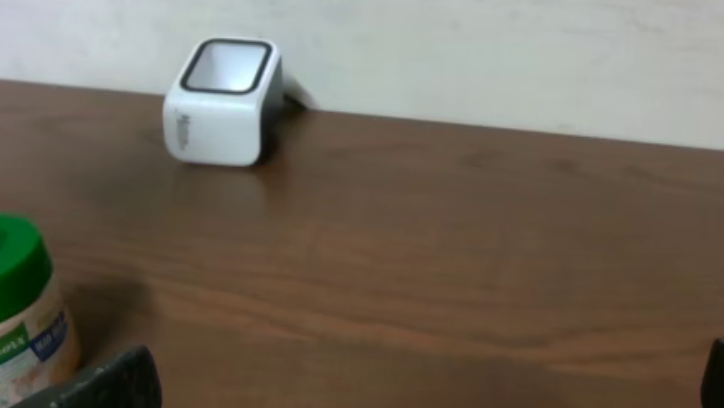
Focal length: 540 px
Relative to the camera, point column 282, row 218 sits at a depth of 43.8 centimeters.
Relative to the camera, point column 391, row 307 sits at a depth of 35.0 centimeters.
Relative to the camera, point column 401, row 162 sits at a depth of 52.1 centimeters.
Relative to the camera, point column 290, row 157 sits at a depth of 52.5 centimeters.
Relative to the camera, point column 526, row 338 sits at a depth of 32.4 centimeters.
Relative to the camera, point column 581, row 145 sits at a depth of 55.8 centimeters.
